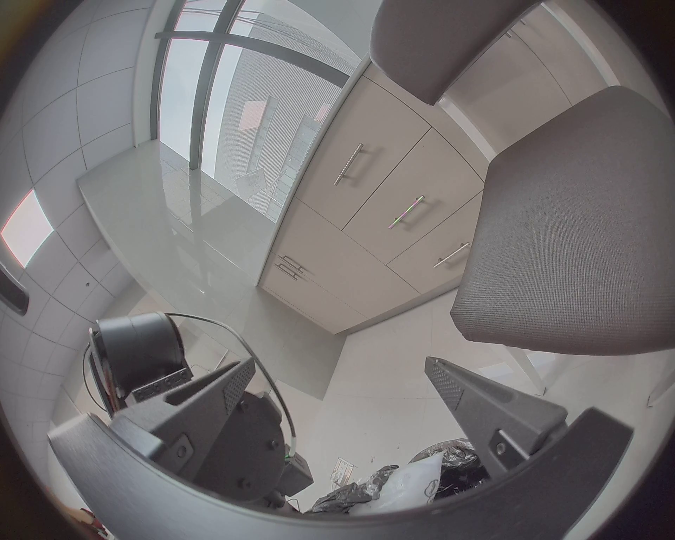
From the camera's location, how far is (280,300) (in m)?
1.25

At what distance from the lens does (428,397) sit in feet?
1.70

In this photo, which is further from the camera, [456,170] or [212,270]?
[212,270]

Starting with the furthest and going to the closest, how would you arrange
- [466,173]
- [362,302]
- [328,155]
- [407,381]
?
[362,302] > [407,381] > [328,155] > [466,173]

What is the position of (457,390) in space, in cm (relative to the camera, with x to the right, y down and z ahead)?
(5.3, 5.2, 6.2)

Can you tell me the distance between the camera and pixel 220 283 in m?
1.08

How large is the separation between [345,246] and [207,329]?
93.1 centimetres

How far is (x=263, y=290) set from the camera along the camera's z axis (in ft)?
4.01

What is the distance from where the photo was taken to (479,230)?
211 mm

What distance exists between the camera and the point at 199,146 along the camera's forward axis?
45.86 inches

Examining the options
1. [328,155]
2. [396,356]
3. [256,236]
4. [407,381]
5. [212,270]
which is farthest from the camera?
[256,236]

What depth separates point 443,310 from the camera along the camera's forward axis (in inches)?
28.57

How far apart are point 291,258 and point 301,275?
0.12m

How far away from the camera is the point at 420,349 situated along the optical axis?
70.1 centimetres

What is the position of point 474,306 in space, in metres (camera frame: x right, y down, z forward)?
(0.134, 0.036, 0.152)

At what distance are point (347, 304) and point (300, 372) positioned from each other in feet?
1.82

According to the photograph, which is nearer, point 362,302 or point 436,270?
point 436,270

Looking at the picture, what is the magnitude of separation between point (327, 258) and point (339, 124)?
0.52m

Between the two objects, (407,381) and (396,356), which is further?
(396,356)

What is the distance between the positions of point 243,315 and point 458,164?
127.7 cm

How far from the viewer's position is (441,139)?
0.36 meters

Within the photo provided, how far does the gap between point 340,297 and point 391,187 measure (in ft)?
2.08

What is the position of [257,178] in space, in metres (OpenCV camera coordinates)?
(-0.616, -0.707, 1.253)
